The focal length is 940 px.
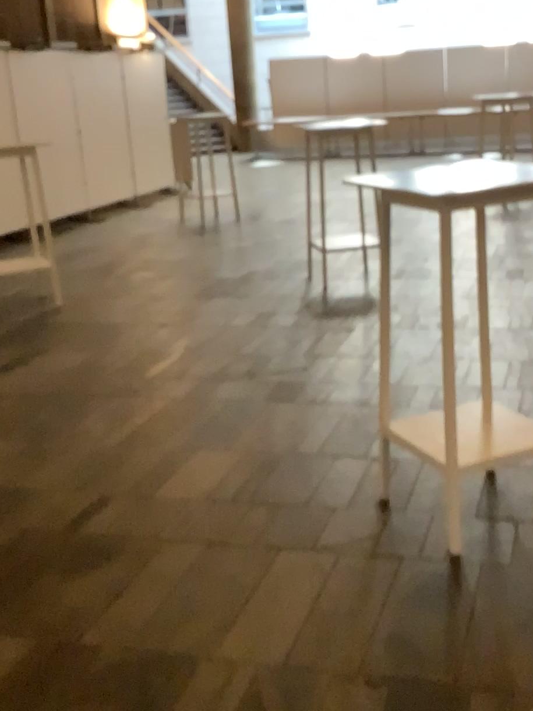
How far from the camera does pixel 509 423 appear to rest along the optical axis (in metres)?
3.43

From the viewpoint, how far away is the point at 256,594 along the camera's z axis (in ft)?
9.56

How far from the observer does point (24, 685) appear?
8.53 feet

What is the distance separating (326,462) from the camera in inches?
150

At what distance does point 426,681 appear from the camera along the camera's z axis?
8.00 feet

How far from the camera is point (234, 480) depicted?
3.73m

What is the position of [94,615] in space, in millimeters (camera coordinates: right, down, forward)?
(-502, 762, 2883)

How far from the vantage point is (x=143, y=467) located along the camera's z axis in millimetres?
3946

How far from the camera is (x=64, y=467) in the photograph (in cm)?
403

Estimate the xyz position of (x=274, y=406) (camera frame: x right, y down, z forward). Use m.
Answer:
(0.04, 0.23, 4.42)

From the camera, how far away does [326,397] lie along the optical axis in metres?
4.45
